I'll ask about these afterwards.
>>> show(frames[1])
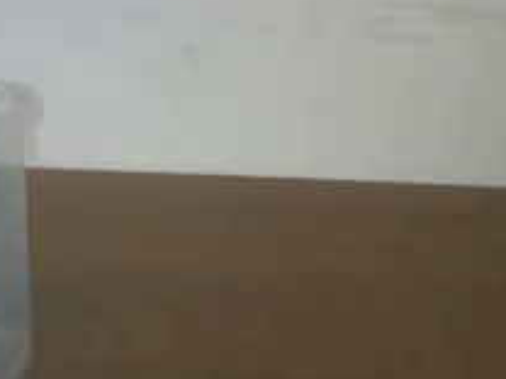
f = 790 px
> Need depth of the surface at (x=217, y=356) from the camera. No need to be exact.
~410 millimetres
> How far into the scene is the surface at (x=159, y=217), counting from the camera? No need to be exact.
~559 millimetres
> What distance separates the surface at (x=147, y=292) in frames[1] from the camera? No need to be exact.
~468 millimetres
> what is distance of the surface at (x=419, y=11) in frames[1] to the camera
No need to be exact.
~578 millimetres
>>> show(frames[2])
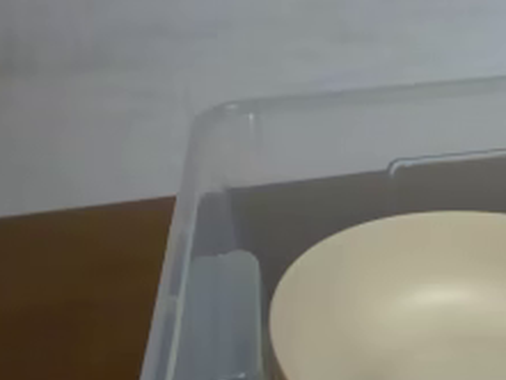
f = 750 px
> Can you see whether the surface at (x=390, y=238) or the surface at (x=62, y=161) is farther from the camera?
the surface at (x=62, y=161)
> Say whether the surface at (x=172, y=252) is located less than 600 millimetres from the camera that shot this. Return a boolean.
true
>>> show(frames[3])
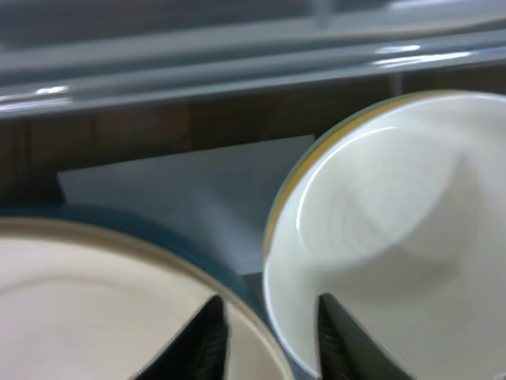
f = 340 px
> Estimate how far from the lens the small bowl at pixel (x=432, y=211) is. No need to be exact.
~152 millimetres
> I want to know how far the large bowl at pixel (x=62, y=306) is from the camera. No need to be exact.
~163 millimetres
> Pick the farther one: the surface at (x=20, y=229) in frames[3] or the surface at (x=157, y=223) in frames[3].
the surface at (x=157, y=223) in frames[3]
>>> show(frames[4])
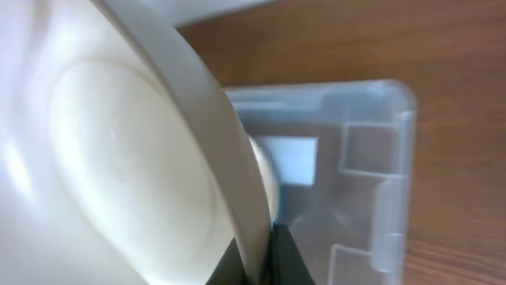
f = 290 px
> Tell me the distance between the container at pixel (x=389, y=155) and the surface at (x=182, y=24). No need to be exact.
~523 millimetres
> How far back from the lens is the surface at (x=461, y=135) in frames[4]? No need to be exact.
~341 millimetres
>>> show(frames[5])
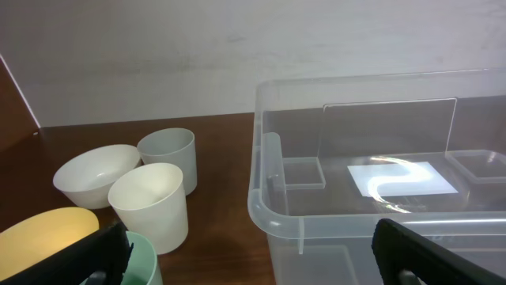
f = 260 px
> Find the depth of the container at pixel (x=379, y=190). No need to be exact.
~352 millimetres
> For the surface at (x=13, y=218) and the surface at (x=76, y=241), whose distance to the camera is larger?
the surface at (x=13, y=218)
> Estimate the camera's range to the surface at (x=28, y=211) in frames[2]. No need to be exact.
~638 millimetres
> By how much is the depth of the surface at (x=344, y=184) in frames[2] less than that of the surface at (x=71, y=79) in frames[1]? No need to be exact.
216 millimetres
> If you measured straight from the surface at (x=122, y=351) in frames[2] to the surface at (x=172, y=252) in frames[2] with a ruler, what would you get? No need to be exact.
~208 millimetres
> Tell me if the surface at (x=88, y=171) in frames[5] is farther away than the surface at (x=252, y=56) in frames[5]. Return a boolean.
false
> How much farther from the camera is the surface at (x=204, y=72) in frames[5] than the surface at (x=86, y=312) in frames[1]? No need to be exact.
140 millimetres
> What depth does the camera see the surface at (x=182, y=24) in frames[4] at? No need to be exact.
~648 millimetres
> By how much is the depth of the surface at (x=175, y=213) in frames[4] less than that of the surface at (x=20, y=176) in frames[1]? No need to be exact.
220 millimetres
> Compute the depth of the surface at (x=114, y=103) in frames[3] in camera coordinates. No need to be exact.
~160 millimetres
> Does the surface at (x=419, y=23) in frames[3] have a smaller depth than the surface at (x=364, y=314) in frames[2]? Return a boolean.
true
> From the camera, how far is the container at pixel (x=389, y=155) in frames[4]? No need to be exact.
~379 millimetres
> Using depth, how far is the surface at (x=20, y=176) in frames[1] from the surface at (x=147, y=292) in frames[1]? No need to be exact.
~140 millimetres
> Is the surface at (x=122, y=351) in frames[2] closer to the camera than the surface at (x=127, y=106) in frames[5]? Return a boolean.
true
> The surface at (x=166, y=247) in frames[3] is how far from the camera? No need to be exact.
~121 millimetres
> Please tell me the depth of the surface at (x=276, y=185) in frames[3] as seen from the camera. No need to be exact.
~172 millimetres
